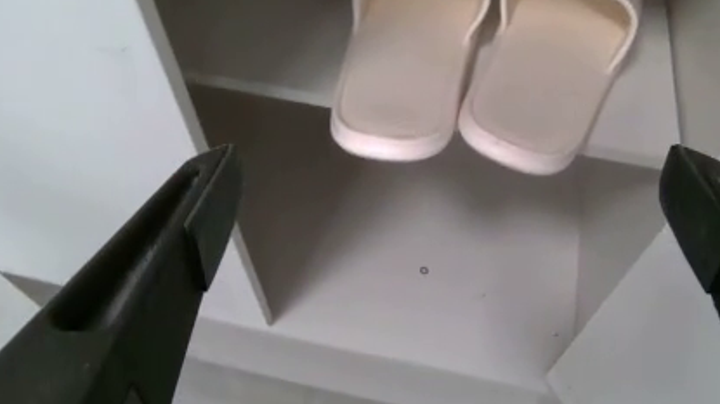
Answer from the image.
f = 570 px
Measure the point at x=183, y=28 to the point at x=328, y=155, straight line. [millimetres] About 192 millimetres
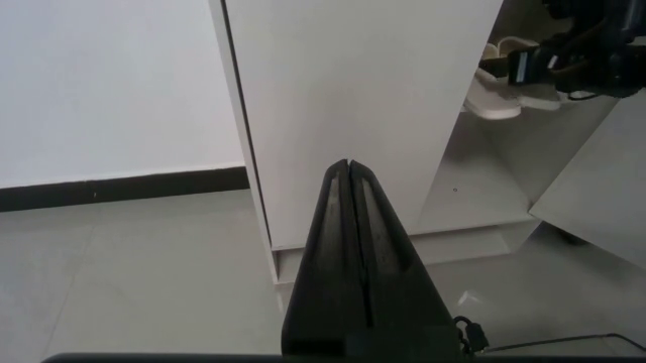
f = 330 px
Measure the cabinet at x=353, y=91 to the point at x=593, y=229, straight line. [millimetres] About 423 millimetres
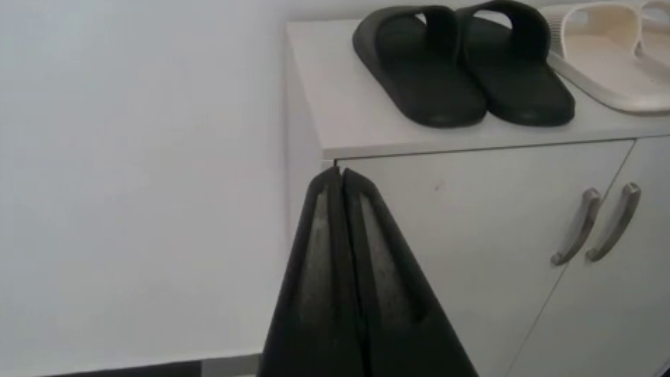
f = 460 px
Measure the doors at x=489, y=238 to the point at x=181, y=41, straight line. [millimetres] About 368 millimetres
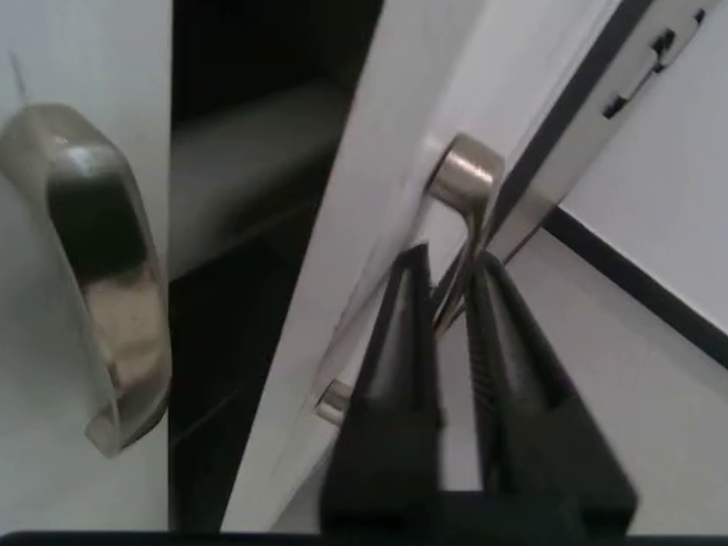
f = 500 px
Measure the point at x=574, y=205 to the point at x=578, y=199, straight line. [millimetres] About 15 millimetres
